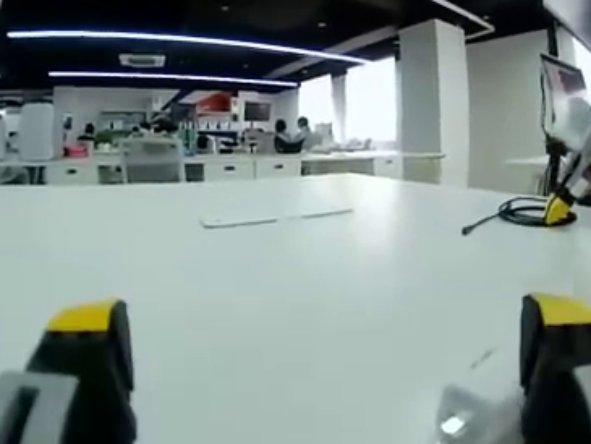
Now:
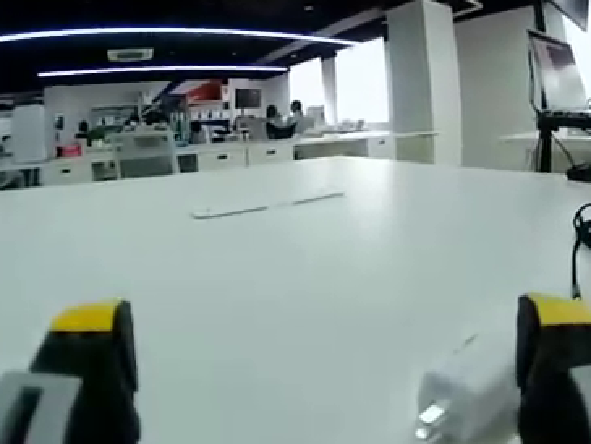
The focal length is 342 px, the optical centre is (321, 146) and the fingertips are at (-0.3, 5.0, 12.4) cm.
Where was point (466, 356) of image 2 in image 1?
[483, 369]
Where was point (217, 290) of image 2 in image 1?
[226, 300]
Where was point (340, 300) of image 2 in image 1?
[352, 314]
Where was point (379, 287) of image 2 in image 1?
[391, 303]
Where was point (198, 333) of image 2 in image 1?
[206, 341]
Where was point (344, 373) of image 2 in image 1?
[358, 386]
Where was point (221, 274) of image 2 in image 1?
[229, 284]
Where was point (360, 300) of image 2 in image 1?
[372, 315]
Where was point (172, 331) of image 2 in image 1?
[179, 338]
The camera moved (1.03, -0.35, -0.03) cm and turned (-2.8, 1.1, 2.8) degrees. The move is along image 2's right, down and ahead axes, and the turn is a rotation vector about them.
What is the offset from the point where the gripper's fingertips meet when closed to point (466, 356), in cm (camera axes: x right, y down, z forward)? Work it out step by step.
Same point in image 1: (483, 369)
Lens distortion: too large to triangulate
Estimated depth: about 12.4 cm
Right of the camera: about 6.6 cm
Down from the camera: about 9.5 cm
From the fingertips = (right, down, depth) - fingertips = (6.6, 9.5, 12.4) - (-0.3, 5.0, 12.4) = (6.9, 4.5, 0.0) cm
Is that point where the fingertips would close? no
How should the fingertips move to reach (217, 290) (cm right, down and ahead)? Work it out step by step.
Same point in image 1: (226, 300)
Lens distortion: too large to triangulate
Estimated depth: about 27.7 cm
Right of the camera: about -9.3 cm
Down from the camera: about 12.9 cm
From the fingertips = (right, down, depth) - fingertips = (-9.3, 12.9, 27.7) - (-0.3, 5.0, 12.4) = (-9.0, 7.9, 15.3) cm
Is that point where the fingertips would close? no
